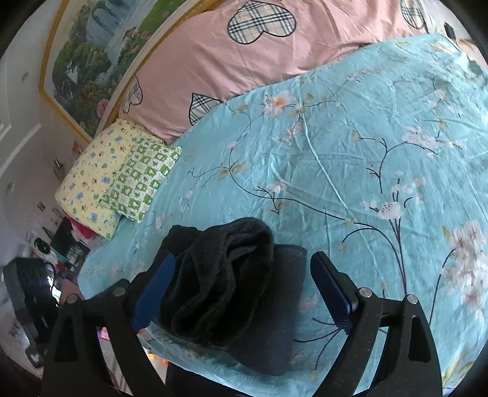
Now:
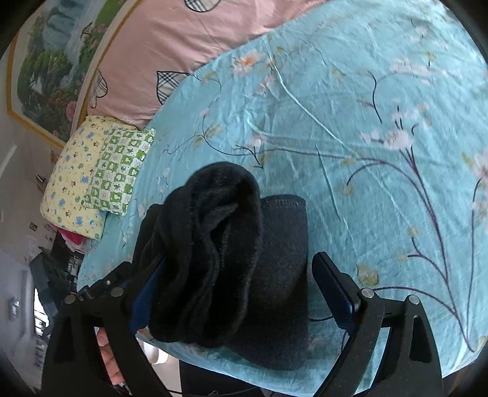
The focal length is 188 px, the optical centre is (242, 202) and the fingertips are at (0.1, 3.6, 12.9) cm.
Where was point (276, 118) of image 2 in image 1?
[297, 169]
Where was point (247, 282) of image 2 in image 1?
[255, 304]
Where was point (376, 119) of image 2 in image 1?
[377, 189]
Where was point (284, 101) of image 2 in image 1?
[306, 154]
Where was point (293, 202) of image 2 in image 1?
[298, 251]
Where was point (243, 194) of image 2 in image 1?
[262, 242]
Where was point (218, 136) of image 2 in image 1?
[243, 174]
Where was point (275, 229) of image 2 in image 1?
[281, 269]
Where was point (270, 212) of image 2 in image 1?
[279, 256]
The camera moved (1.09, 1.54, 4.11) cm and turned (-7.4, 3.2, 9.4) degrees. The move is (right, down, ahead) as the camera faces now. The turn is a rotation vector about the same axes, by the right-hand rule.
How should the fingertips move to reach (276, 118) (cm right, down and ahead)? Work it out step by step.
Match in image 1: (297, 169)
Lens distortion: too large to triangulate
Estimated depth: about 22.6 cm
Right of the camera: about 4.5 cm
Down from the camera: about -11.0 cm
From the fingertips = (right, down, depth) - fingertips = (4.5, -11.0, 22.6) - (0.1, 3.6, 12.9) = (4.4, -14.6, 9.7) cm
Is that point where the fingertips would close? no
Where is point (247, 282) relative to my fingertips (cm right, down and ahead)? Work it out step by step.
Match in image 1: (255, 304)
Lens distortion: too large to triangulate
Estimated depth: about 10.2 cm
Right of the camera: about 0.3 cm
Down from the camera: about 4.7 cm
From the fingertips = (right, down, depth) - fingertips = (0.3, 4.7, 10.2) - (0.1, 3.6, 12.9) = (0.2, 1.1, -2.7) cm
Is that point where the fingertips would close? maybe
